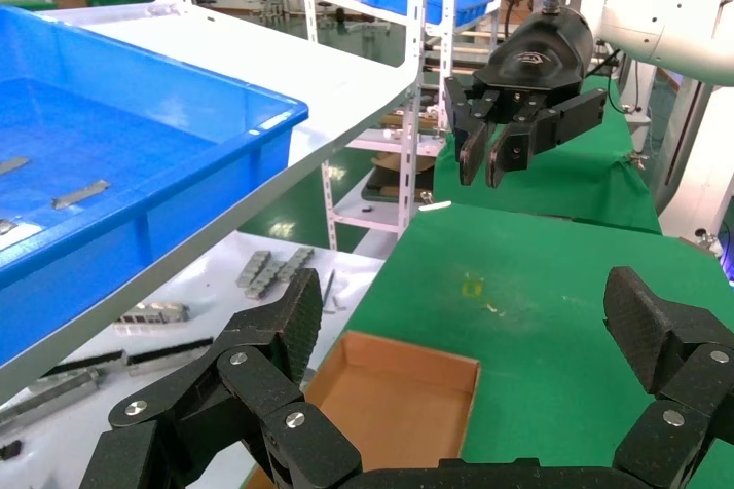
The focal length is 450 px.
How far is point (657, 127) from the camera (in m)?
3.672
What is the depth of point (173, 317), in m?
0.806
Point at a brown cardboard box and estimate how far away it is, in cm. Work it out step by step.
Location: (392, 389)
Edges: (309, 388), (465, 425)
Apparent span = √((465 - 309)² + (425 - 388)²) = 160 px
True span ≈ 19.0 cm
Depth = focal length × true span / apparent span = 450 × 19.0 / 160 = 53.4 cm
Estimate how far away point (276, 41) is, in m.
0.778
